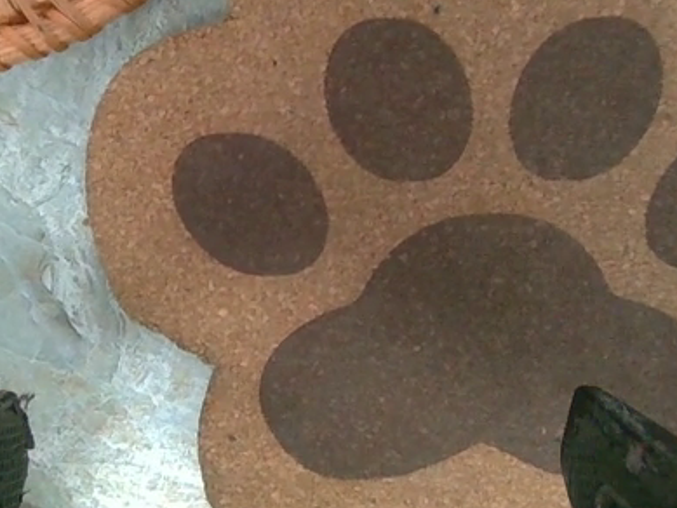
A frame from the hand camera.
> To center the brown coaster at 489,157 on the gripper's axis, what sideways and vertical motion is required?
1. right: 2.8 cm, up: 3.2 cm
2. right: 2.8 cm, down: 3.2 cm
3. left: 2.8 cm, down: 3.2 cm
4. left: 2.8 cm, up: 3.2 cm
1
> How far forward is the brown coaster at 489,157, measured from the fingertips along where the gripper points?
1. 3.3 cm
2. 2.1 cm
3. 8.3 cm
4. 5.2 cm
2
